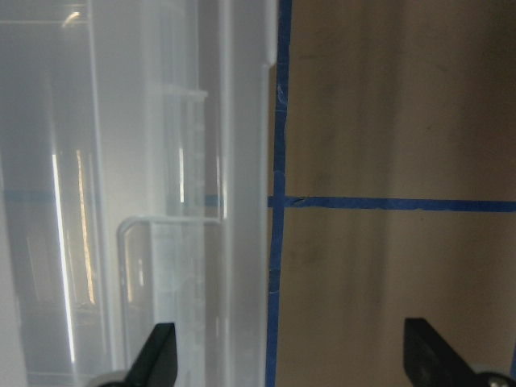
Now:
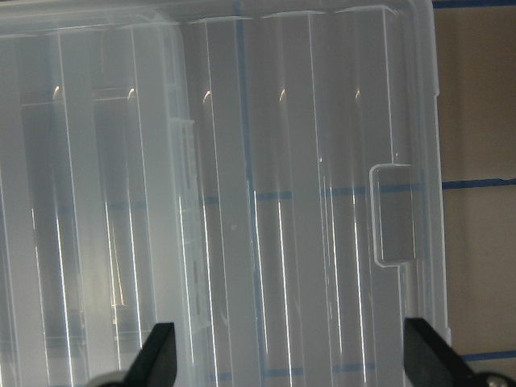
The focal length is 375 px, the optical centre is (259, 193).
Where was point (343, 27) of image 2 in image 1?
out of view
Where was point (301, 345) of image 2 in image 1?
out of view
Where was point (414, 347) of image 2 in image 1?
on the gripper
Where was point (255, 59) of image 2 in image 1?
out of view
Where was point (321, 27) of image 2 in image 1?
out of view
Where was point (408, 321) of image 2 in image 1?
on the gripper
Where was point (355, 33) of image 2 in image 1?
out of view
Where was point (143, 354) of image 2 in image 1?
on the gripper
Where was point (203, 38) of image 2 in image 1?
out of view
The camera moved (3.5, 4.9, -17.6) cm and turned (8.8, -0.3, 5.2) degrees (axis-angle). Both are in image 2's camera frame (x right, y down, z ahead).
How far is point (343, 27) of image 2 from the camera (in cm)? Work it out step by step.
In image 1: out of view, so can't triangulate
Depth by eye ≈ 48.7 cm
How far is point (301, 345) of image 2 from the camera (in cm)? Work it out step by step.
In image 1: out of view, so can't triangulate
Depth by eye ≈ 50.3 cm
